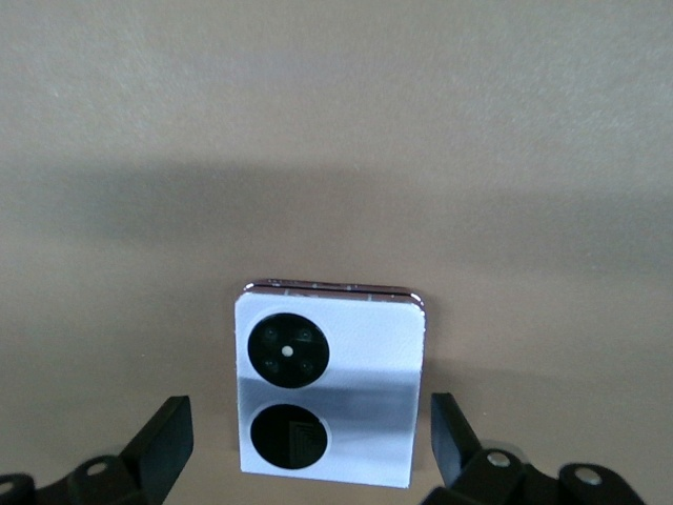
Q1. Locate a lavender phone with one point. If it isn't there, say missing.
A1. <331, 379>

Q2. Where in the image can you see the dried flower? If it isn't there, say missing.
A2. missing

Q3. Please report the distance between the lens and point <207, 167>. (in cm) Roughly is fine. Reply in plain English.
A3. From the viewpoint of this photo, point <207, 167> is 16 centimeters away.

